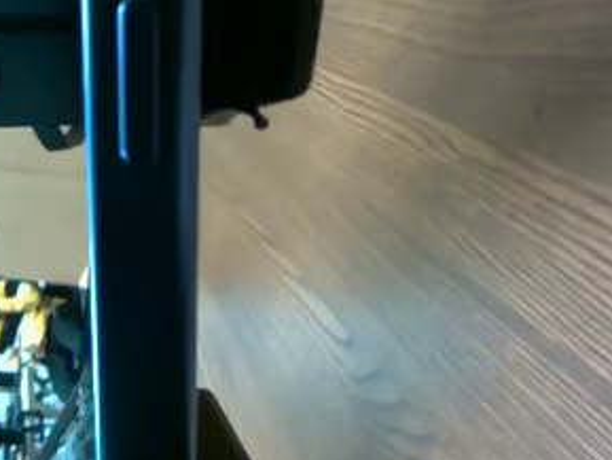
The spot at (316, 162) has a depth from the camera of 0.553 m.
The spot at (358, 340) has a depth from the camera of 0.476 m.
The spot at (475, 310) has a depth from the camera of 0.382 m.
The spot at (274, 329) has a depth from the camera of 0.596 m.
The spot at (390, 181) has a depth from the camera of 0.460 m.
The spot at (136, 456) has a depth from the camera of 0.064 m.
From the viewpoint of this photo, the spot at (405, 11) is 0.456 m away.
